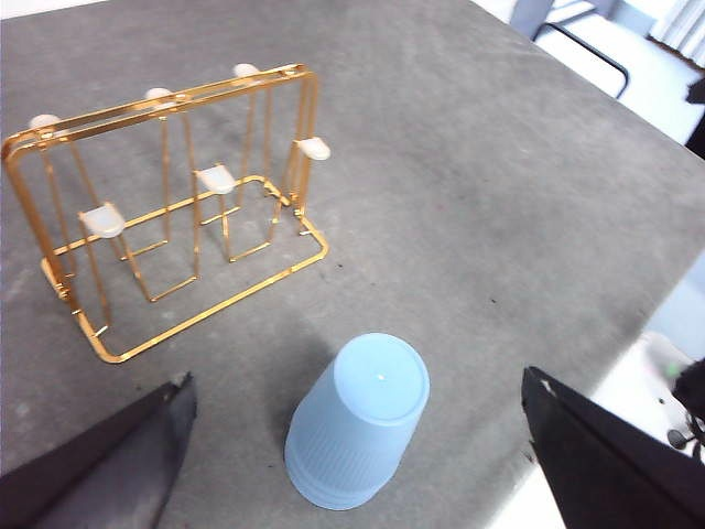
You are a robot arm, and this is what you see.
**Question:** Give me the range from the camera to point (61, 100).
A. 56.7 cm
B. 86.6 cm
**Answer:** A

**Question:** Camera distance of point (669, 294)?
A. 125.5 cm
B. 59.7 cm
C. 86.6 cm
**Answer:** B

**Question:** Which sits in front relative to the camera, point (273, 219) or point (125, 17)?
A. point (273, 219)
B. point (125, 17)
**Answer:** A

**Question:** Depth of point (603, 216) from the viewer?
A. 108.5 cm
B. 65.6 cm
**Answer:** B

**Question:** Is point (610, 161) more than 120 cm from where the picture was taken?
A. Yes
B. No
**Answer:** B

